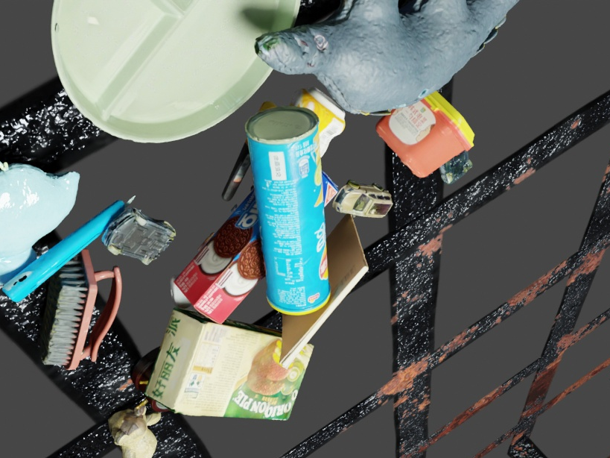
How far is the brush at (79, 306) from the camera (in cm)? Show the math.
Edge pixels: (87, 249), (59, 366)
True span parallel to the image plane ≈ 12.7 cm
Apparent span = √((87 - 59)² + (366 - 249)²) = 120 px
Focal length ≈ 680 px
Distance = focal length × true span / apparent span = 680 × 12.7 / 120 = 72.0 cm
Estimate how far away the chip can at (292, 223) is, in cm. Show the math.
Edge pixels: (281, 106), (294, 315)
True span parallel to the image plane ≈ 21.3 cm
Apparent span = √((294 - 281)² + (315 - 106)²) = 209 px
Distance = focal length × true span / apparent span = 680 × 21.3 / 209 = 69.3 cm
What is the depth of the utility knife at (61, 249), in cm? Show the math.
Edge pixels: (7, 296), (131, 198)
True span parallel to the image plane ≈ 15.2 cm
Apparent span = √((131 - 7)² + (296 - 198)²) = 158 px
Distance = focal length × true span / apparent span = 680 × 15.2 / 158 = 65.4 cm
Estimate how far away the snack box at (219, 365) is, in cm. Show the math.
Edge pixels: (157, 355), (300, 387)
True span parallel to the image plane ≈ 18.9 cm
Apparent span = √((300 - 157)² + (387 - 355)²) = 147 px
Distance = focal length × true span / apparent span = 680 × 18.9 / 147 = 87.4 cm
